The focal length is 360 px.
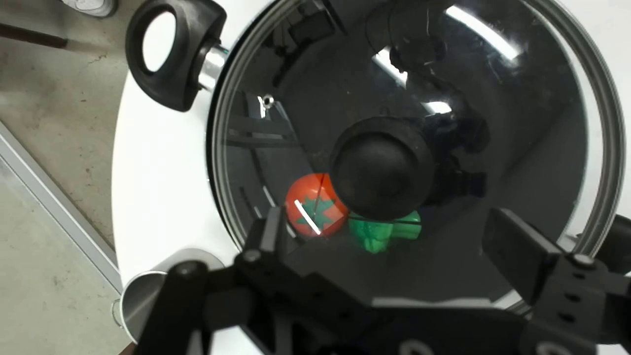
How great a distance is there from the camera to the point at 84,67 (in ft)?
3.965

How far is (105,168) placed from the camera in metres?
1.282

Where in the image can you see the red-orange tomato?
[308,197]

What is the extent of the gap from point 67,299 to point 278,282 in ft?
5.551

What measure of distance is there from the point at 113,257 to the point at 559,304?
59.18 inches

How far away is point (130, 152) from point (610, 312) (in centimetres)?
42.1

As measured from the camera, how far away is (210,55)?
24.4 cm

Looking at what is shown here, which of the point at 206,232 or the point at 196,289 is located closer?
the point at 196,289

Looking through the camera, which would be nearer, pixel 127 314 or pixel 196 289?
pixel 196 289

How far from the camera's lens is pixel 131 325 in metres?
0.367

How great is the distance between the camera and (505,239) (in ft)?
0.471

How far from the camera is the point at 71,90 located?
123.9 cm

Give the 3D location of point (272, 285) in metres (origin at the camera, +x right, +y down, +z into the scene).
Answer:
(-0.012, 0.030, 0.101)

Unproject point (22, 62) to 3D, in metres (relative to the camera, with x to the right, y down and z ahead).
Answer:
(-1.022, -0.402, 1.262)

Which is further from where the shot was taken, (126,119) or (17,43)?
(17,43)

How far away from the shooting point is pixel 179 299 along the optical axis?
0.313ft

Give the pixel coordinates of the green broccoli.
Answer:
(377,233)

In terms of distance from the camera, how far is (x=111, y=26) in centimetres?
116.3

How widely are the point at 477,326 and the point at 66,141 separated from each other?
5.008 ft
